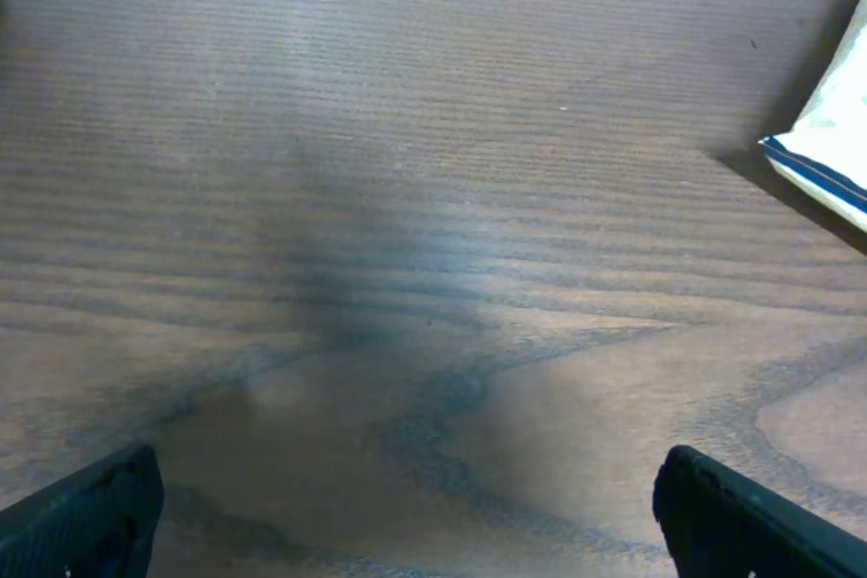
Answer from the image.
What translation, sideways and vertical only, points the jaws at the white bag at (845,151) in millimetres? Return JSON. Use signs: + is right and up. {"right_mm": 160, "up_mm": 35}
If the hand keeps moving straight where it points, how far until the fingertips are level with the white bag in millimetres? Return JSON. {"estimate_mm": 120}
